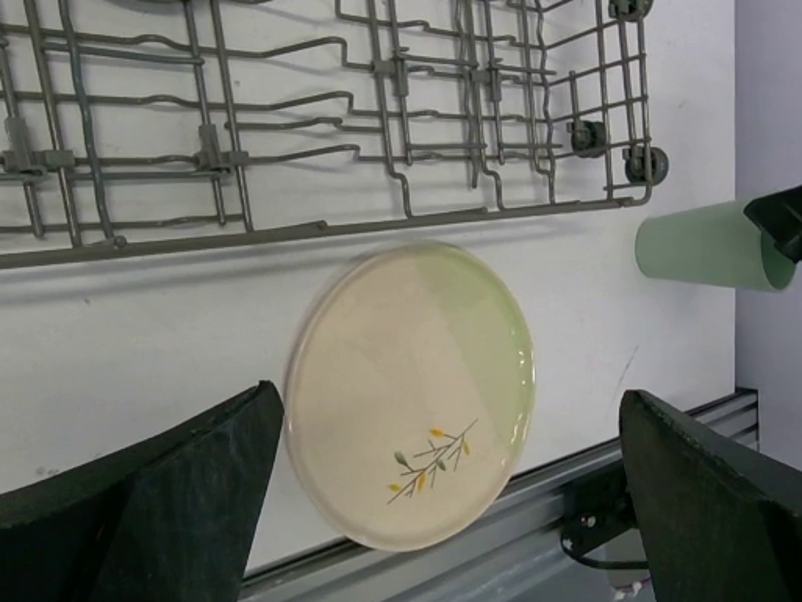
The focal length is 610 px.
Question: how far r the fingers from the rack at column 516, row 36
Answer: 41.0 cm.

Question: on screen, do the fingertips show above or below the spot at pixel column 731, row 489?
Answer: Above.

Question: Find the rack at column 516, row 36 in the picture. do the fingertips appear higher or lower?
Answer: Lower.

